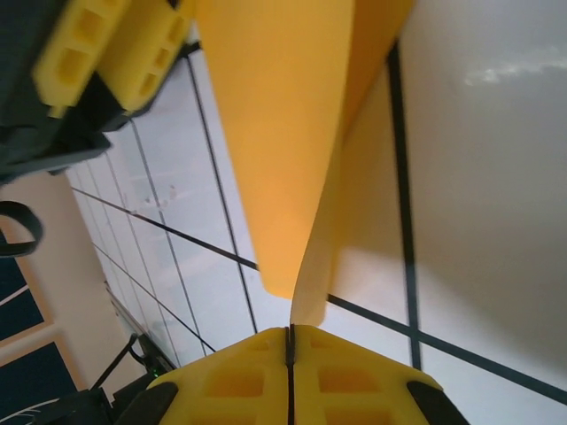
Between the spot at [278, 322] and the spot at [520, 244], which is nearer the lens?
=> spot at [520, 244]
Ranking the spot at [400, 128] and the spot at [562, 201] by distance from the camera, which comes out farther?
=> spot at [400, 128]
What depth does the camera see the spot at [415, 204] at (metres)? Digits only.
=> 0.091
